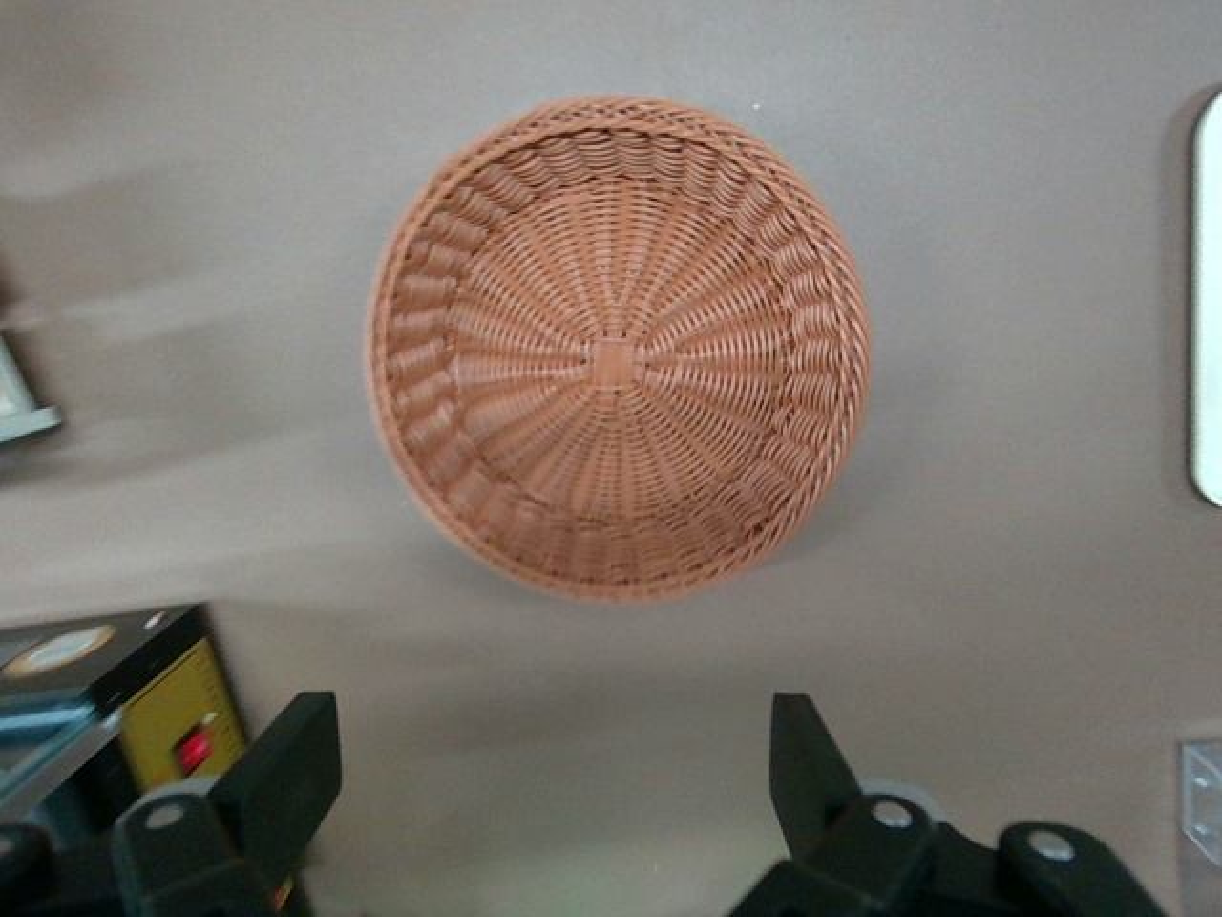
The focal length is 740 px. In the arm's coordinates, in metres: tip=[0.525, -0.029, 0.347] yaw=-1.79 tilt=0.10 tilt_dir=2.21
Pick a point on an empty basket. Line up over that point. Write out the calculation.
Empty basket: pixel (615, 354)
Where the gripper would land: (628, 426)
Gap right in the picture: about -0.008 m
Gap up in the picture: about 0.048 m
Picture right, in the arm's axes = (cos(yaw), sin(yaw)) = (cos(-1.79), sin(-1.79)) = (-0.217, -0.976)
Picture up, in the arm's axes = (-sin(yaw), cos(yaw)) = (0.976, -0.217)
Move = gap right * picture right + gap up * picture up = -0.008 * (-0.217, -0.976) + 0.048 * (0.976, -0.217) = (0.049, -0.003) m
New position = tip + move = (0.525, -0.029) + (0.049, -0.003) = (0.574, -0.032) m
Distance to move = sqrt(0.049^2 + (-0.003)^2) = 0.049 m
Lined up before the move (within 0.02 m)? 0.049 >= 0.02, so no
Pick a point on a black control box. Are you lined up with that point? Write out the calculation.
Black control box: pixel (115, 707)
Where the gripper would land: (628, 426)
Gap right in the picture: about -0.309 m
Gap up in the picture: about -0.157 m
Picture right, in the arm's axes = (cos(yaw), sin(yaw)) = (cos(-1.79), sin(-1.79)) = (-0.217, -0.976)
Picture up, in the arm's axes = (-sin(yaw), cos(yaw)) = (0.976, -0.217)
Move = gap right * picture right + gap up * picture up = -0.309 * (-0.217, -0.976) + (-0.157) * (0.976, -0.217) = (-0.086, 0.336) m
New position = tip + move = (0.525, -0.029) + (-0.086, 0.336) = (0.439, 0.307) m
Distance to move = sqrt((-0.086)^2 + 0.336^2) = 0.347 m
Lined up (within 0.02 m)? 0.347 >= 0.02, so no
